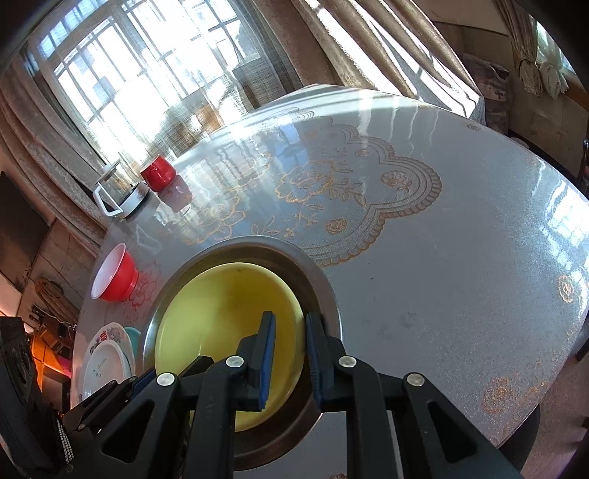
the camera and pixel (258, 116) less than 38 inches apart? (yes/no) Yes.
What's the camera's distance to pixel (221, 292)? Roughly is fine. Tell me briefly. Depth: 6 inches.
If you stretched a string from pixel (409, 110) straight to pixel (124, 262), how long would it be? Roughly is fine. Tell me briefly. Around 22 inches.
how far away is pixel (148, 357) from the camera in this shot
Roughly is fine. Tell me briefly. Depth: 6 inches.
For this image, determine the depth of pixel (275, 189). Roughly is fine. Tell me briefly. Estimated at 12 inches.
